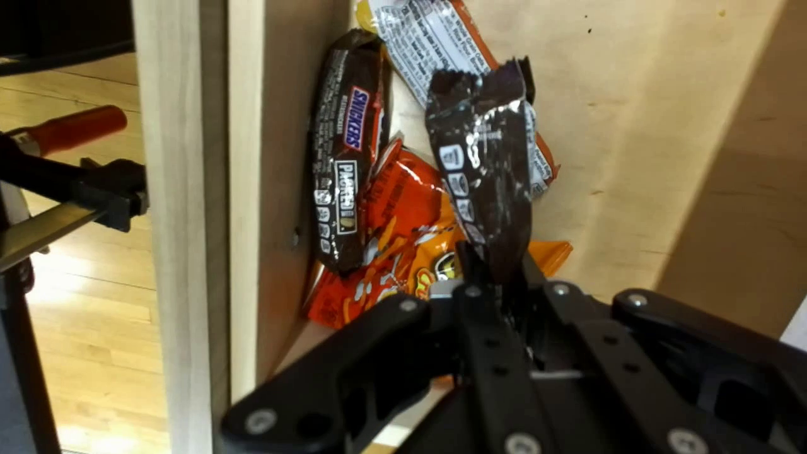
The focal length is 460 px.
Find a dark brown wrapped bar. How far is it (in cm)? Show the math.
Position in the image: (481, 152)
Endpoints: (478, 75), (483, 260)
Size in the image = √((483 − 478)² + (260 − 75)²) = 185 px
Actual size ≈ 5.2 cm
Distance = focal length × actual size / size in the image = 460 × 5.2 / 185 = 12.9 cm
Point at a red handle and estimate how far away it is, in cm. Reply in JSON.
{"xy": [82, 128], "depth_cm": 31.3}
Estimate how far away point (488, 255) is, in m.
0.135
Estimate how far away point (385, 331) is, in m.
0.110
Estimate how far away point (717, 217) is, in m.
0.245
